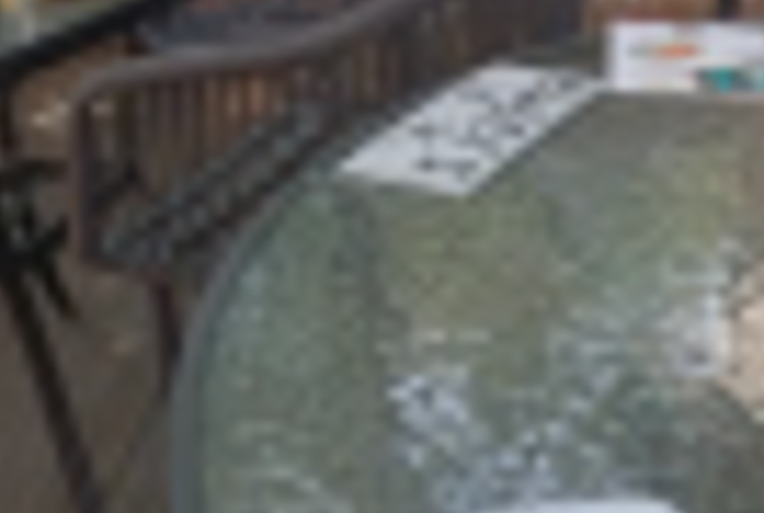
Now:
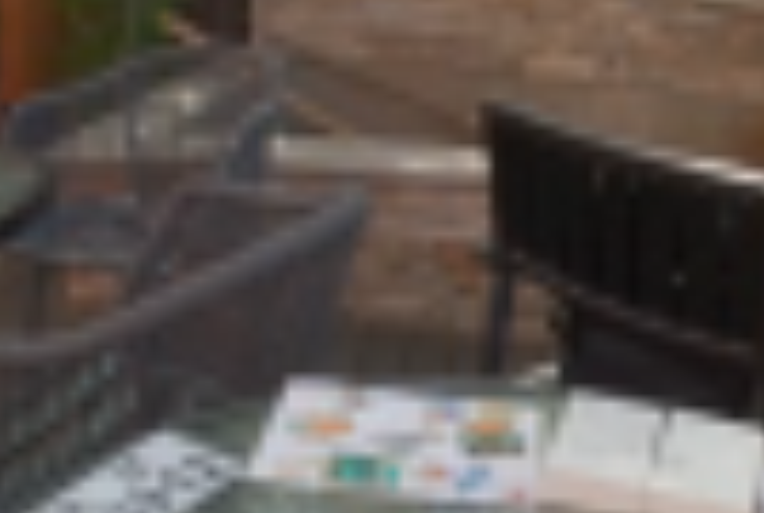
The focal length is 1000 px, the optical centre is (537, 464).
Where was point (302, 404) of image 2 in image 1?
[636, 36]
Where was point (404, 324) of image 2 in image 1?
hidden
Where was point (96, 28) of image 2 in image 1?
out of view
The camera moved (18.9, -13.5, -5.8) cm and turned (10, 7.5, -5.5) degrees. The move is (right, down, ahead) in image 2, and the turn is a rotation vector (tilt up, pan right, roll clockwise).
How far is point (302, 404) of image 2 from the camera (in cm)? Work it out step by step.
Match in image 1: (636, 36)
Lens distortion: too large to triangulate
Depth by eye ≈ 78.5 cm
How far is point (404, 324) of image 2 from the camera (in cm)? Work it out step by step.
Match in image 1: hidden, so can't triangulate
Depth by eye ≈ 264.5 cm
